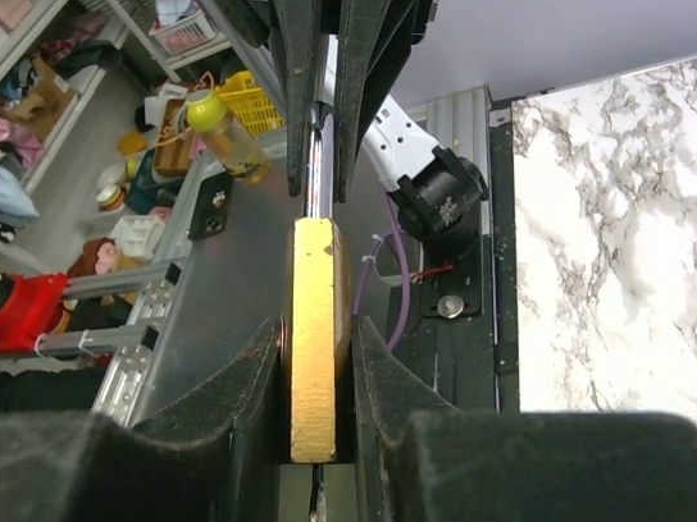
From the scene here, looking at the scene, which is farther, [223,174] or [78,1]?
[78,1]

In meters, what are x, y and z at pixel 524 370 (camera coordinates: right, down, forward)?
(0.177, 0.110, 0.506)

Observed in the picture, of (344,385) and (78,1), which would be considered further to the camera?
(78,1)

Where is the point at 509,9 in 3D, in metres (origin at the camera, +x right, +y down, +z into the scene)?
(0.213, -0.333, 0.661)

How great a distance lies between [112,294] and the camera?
2.890 feet

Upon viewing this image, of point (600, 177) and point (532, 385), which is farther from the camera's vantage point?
point (600, 177)

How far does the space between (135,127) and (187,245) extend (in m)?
2.151

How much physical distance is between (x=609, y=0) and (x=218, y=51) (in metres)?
2.029

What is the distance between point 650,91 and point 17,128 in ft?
6.474

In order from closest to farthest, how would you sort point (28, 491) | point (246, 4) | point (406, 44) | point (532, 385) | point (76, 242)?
1. point (28, 491)
2. point (406, 44)
3. point (246, 4)
4. point (532, 385)
5. point (76, 242)

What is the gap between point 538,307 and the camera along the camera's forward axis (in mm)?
537

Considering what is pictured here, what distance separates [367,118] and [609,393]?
1.324 ft

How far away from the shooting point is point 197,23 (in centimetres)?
215.9

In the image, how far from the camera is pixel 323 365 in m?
0.104

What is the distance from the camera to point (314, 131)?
15.3 centimetres

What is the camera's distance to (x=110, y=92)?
2.584 meters

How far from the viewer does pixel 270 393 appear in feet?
0.285

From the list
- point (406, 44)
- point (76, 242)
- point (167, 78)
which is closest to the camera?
point (406, 44)

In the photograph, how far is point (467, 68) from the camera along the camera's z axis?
74.4 cm

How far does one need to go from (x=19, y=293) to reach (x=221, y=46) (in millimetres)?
1716

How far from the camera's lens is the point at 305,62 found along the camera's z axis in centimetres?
14.8

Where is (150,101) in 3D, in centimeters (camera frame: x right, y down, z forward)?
(-89.4, -72.0, 224.5)

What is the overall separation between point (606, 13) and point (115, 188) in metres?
2.176
